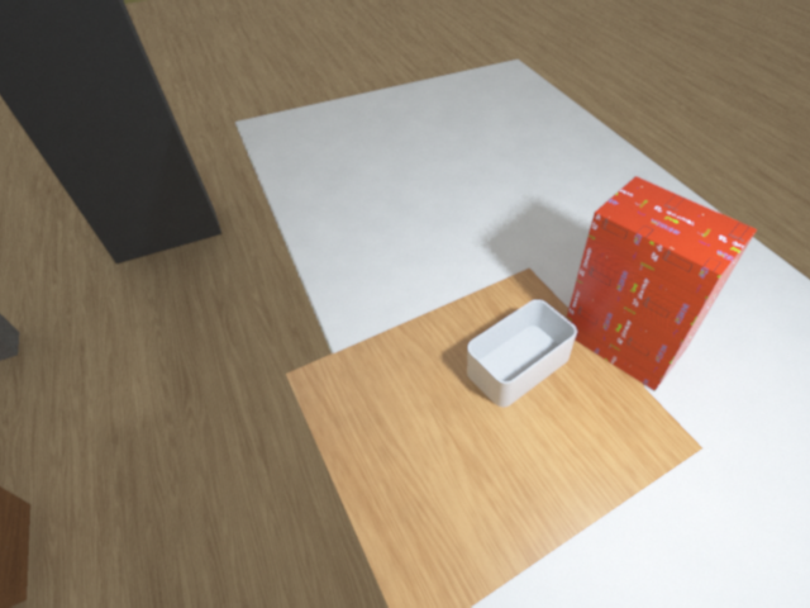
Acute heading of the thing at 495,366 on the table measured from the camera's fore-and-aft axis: 59 degrees
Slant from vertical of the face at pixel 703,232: 90 degrees
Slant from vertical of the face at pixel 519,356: 90 degrees
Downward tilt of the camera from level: 49 degrees
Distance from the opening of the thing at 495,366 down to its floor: 5.9cm
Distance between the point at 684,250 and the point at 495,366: 30.7cm
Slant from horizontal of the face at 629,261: 90 degrees
